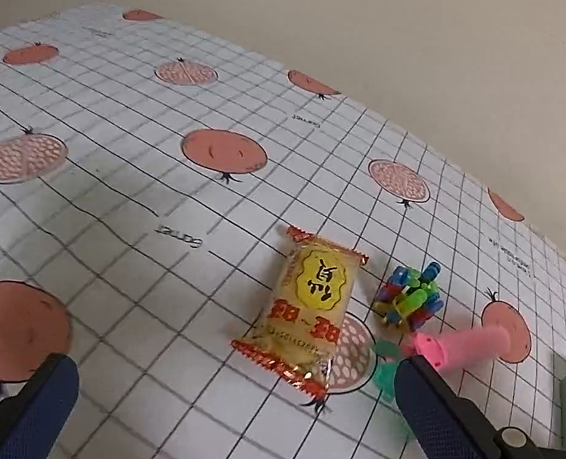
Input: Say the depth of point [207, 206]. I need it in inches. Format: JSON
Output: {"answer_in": 10.3}
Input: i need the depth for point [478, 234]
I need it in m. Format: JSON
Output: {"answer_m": 0.366}
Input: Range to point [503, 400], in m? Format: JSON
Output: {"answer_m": 0.234}
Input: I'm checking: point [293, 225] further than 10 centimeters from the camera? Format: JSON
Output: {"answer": true}
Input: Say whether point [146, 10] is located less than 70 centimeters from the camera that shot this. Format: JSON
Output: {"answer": true}
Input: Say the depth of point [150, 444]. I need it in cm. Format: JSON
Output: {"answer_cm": 14.8}
